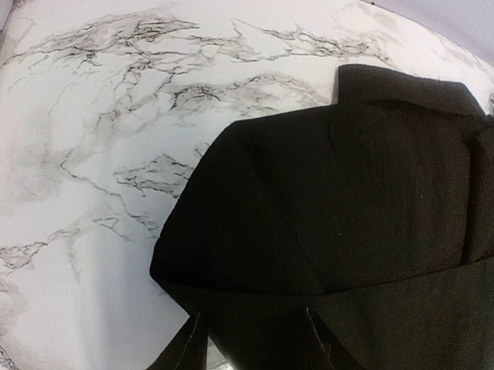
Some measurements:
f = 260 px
Tapping the black cloth at (325, 242) on its left edge sends it which way, toward the centre or away from the centre of the image?
(A) toward the centre
(B) away from the centre
(B)

Which side border of the image, left or right, has less space between it and the black cloth at (325, 242)?
(A) left
(B) right
(B)

Suppose the picture is shown in a mirror. Does the collar at (364, 82) then appear on the left?
(A) no
(B) yes
(B)

